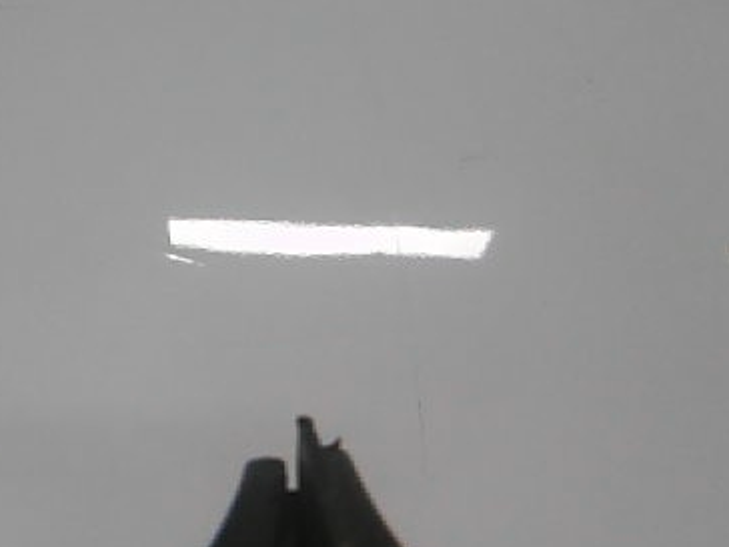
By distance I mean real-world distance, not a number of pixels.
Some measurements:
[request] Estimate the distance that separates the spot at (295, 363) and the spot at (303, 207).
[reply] 0.057 m
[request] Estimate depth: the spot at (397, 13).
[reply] 0.369 m
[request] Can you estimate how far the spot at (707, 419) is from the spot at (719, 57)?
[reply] 0.135 m
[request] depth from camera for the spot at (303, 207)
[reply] 0.361 m
